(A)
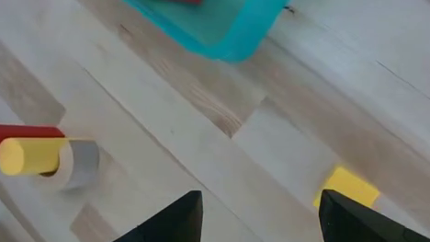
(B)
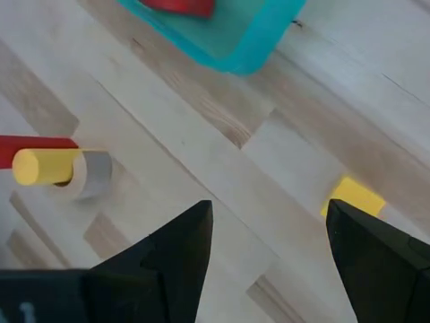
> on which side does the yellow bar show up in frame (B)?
left
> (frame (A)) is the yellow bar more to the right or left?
left
